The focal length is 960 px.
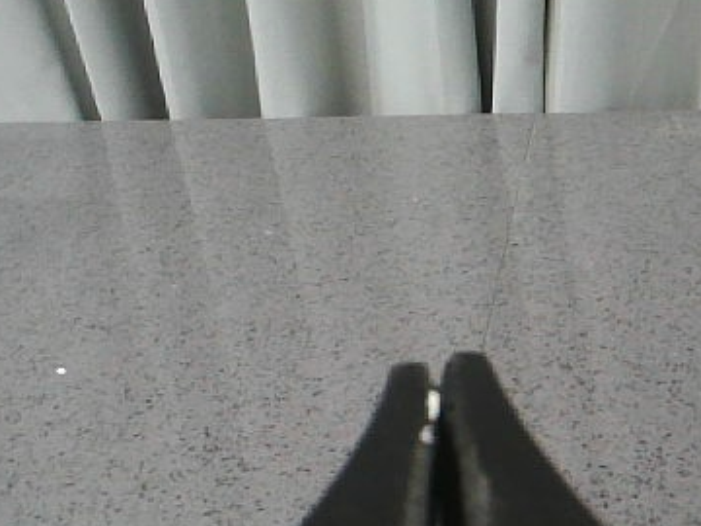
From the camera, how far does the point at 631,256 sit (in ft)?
1.766

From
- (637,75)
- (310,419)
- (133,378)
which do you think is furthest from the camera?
(637,75)

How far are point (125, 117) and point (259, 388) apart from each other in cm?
44.4

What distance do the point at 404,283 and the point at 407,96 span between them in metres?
0.266

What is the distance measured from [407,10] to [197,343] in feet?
1.110

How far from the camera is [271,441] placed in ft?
1.461

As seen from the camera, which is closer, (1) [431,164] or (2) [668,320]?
(2) [668,320]

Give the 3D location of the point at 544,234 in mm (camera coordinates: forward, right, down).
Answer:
(574, 117, -17)

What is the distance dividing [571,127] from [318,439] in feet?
1.202

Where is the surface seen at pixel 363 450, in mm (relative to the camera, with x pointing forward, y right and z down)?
(92, 1, 17)

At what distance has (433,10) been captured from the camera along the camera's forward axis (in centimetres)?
72.3

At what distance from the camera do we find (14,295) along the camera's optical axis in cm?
59.7

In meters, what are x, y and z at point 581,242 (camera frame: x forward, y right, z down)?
(0.559, 0.136, -0.012)

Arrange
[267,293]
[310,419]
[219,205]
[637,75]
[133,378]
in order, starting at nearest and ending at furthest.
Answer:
[310,419], [133,378], [267,293], [219,205], [637,75]

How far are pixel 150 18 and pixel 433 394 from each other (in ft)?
2.444

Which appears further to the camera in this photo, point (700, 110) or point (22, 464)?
point (700, 110)

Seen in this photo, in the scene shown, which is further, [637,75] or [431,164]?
[637,75]

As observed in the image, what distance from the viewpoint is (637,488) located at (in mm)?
388

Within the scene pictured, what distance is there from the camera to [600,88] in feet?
2.384

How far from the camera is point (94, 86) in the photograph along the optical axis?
84.1 centimetres

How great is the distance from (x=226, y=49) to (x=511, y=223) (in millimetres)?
348

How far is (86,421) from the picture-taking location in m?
0.478

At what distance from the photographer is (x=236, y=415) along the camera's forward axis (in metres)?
0.466
